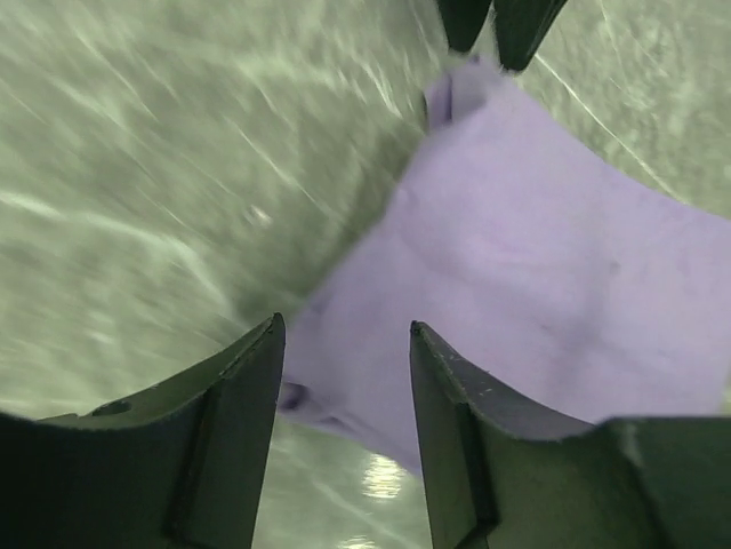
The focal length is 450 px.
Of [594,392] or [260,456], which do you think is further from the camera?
[594,392]

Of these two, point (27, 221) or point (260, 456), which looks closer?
point (260, 456)

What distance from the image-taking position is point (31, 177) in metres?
0.219

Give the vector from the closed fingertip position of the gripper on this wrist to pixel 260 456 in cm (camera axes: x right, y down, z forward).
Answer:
(-2.2, 3.0, -3.0)

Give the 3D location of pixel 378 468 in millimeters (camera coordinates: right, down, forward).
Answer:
(8, 100, 234)

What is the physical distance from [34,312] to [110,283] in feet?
0.116

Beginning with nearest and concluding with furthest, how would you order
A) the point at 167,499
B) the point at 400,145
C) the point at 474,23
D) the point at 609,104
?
1. the point at 167,499
2. the point at 474,23
3. the point at 400,145
4. the point at 609,104

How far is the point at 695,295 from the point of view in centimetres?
26.4

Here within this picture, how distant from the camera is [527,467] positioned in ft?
0.156

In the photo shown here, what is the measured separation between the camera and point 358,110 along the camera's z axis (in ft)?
0.865

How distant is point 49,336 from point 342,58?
217 millimetres

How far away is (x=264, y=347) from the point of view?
0.119 meters

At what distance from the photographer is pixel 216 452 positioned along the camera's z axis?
8.4 cm

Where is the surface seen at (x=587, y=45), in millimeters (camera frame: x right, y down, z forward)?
(157, -163, 311)

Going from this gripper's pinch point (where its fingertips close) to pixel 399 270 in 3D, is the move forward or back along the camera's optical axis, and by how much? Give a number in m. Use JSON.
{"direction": "forward", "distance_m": 0.080}

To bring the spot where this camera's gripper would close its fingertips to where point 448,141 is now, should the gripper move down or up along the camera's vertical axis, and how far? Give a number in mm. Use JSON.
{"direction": "up", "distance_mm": 84}

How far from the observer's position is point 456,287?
9.18 inches

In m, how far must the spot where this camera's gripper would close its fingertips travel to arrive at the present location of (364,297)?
0.080

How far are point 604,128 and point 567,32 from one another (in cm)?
7.3

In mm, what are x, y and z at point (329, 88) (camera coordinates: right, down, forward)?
(-20, -111, 262)

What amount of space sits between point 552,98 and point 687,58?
5.00 inches

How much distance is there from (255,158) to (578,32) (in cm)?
24.4

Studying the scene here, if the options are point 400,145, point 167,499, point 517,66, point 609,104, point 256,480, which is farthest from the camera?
point 609,104

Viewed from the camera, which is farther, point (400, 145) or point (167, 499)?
point (400, 145)

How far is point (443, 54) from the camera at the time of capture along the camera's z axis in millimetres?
283

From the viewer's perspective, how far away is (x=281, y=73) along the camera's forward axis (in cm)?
25.7

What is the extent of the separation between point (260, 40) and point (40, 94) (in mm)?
119
